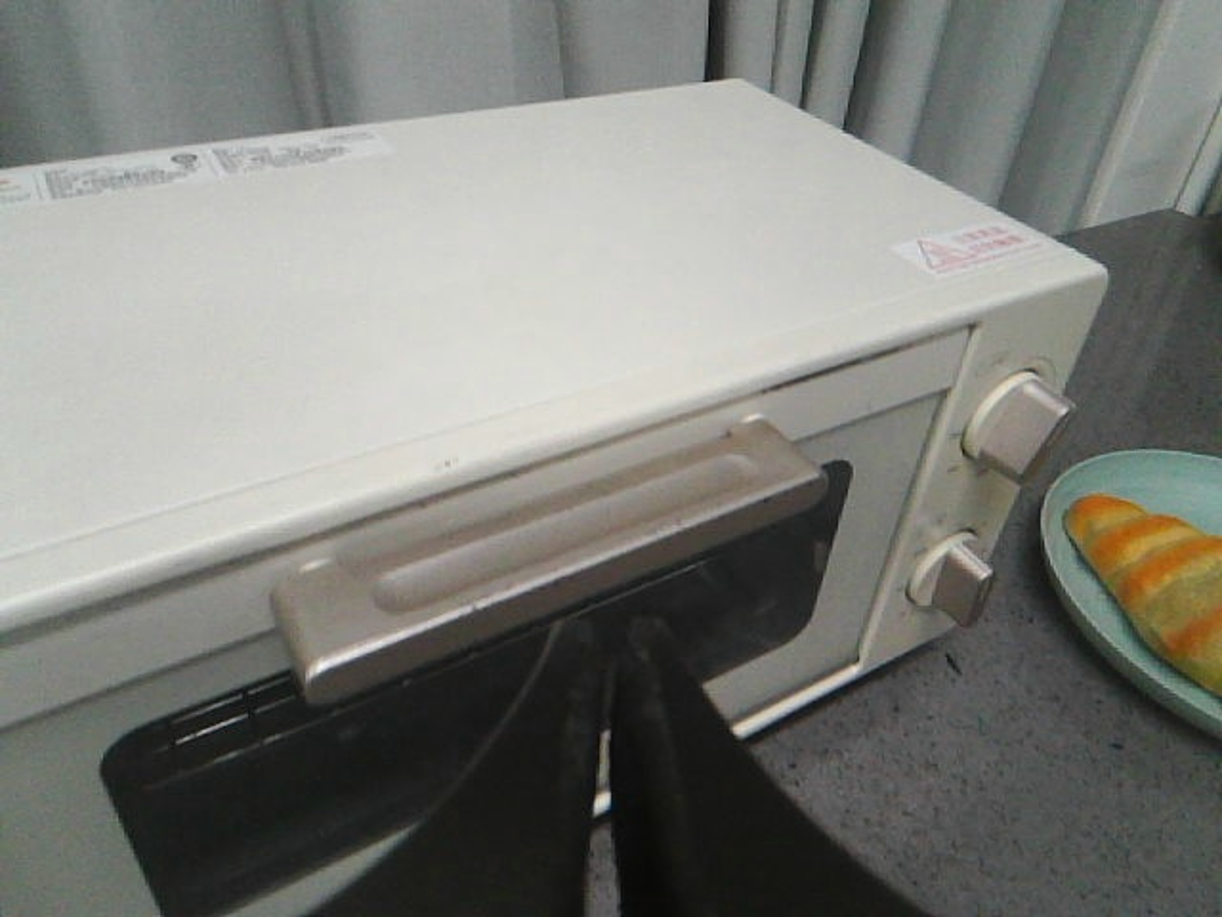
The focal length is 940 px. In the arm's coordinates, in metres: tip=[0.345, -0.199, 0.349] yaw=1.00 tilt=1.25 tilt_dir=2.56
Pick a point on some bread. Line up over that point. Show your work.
Bread: at (1159, 564)
Where the gripper would land: (588, 838)
Offset right in the image ≈ 0.276 m
Offset up in the image ≈ 0.235 m
Image right, in the arm's axes = (cos(yaw), sin(yaw)) = (cos(1.00), sin(1.00)) = (0.540, 0.841)
Image up, in the arm's axes = (-sin(yaw), cos(yaw)) = (-0.841, 0.540)
Move = offset right × image right + offset up × image up = 0.276 × (0.540, 0.841) + 0.235 × (-0.841, 0.540) = (-0.049, 0.359) m
New position = tip + move = (0.345, -0.199) + (-0.049, 0.359) = (0.296, 0.160) m
Length of the move = √((-0.049)² + 0.359²) = 0.362 m
Already lined up (within 0.02 m)? 0.362 ≥ 0.02, so no
